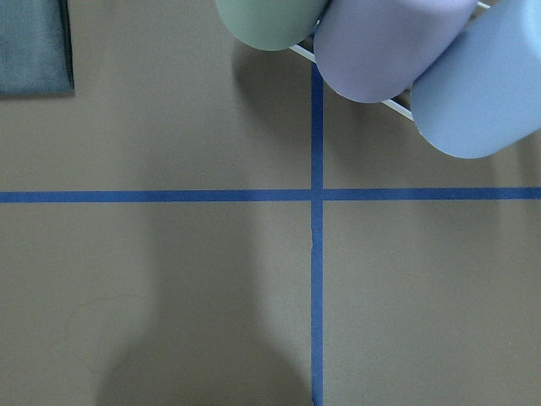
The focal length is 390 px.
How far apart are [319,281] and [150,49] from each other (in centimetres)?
25.2

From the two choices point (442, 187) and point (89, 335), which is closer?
point (442, 187)

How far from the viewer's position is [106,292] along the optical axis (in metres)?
0.357

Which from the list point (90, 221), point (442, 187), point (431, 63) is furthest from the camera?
point (90, 221)

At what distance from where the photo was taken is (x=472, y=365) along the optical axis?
33.6 centimetres

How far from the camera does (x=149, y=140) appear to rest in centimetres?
34.8

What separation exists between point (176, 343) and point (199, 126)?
0.196 metres

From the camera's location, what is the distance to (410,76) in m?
0.235

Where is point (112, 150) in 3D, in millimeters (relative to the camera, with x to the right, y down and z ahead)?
(-142, -46, 351)

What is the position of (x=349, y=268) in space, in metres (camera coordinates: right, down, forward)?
(0.068, 0.058, 0.340)

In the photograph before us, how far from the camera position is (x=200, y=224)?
34.8cm

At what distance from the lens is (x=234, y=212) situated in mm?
345

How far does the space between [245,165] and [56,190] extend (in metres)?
0.175

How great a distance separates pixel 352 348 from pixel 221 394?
0.125 metres

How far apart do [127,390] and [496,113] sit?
36.7cm

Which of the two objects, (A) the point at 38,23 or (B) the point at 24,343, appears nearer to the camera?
(A) the point at 38,23

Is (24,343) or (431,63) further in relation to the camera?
(24,343)

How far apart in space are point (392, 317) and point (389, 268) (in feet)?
0.141

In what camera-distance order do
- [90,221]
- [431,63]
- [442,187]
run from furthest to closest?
[90,221] > [442,187] > [431,63]

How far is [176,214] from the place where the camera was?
0.349m

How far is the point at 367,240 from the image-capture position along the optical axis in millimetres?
338

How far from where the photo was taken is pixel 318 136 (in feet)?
1.105

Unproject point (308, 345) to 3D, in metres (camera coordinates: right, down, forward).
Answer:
(0.032, 0.127, 0.345)
